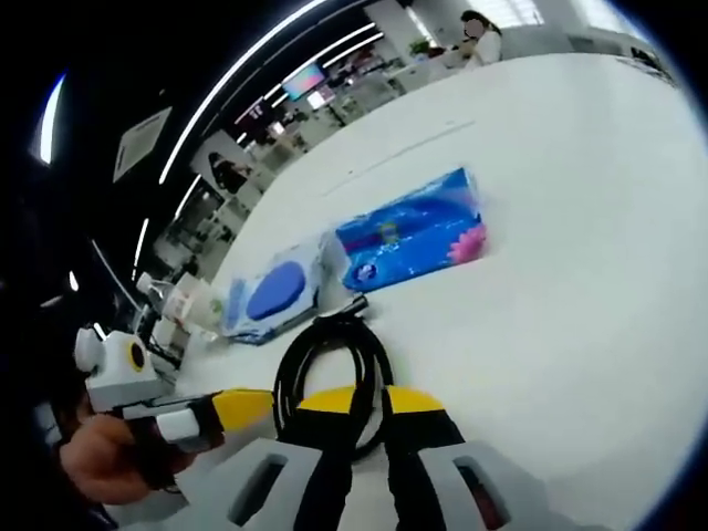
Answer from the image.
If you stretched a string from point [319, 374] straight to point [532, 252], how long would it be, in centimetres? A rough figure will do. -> 18 centimetres
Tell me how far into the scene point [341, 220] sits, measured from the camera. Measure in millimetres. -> 308 millimetres
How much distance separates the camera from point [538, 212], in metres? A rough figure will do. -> 0.14 metres
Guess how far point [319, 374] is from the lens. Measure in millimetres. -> 177 millimetres
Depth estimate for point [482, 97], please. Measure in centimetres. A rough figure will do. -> 32 centimetres
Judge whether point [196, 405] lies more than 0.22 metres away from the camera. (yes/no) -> No
